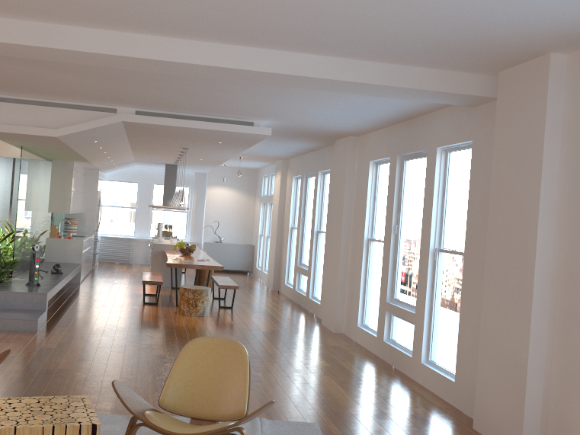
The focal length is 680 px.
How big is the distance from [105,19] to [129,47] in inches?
14.0

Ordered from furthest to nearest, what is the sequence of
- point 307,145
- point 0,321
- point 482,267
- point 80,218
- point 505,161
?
point 80,218 → point 307,145 → point 0,321 → point 482,267 → point 505,161

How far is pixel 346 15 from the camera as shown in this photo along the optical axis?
414 cm

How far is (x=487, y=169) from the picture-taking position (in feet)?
18.6

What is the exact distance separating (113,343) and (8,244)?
13.0 feet

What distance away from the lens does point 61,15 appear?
4554mm

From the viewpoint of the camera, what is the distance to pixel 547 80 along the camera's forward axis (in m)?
4.69

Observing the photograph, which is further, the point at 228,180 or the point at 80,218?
the point at 228,180

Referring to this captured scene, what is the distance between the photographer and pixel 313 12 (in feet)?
13.5

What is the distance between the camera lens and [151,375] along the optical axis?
6.14 m

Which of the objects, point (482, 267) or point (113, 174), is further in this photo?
point (113, 174)

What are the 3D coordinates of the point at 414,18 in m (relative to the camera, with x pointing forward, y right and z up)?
(4.11, 0.75, 1.21)

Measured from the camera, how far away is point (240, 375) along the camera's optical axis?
415cm

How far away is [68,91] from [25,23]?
2.49m

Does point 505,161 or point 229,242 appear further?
point 229,242

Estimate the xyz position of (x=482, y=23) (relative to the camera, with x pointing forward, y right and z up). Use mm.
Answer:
(4125, 1167, 1173)

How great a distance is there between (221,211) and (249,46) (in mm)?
12685

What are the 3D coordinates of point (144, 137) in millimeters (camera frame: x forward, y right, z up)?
(9676, -2101, 1155)

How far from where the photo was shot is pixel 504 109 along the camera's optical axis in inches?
206

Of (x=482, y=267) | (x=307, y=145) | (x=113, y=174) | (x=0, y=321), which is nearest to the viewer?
(x=482, y=267)

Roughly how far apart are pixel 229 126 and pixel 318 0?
442 centimetres

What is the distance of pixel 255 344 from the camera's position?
26.3ft

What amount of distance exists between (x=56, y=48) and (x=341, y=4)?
2.16 metres
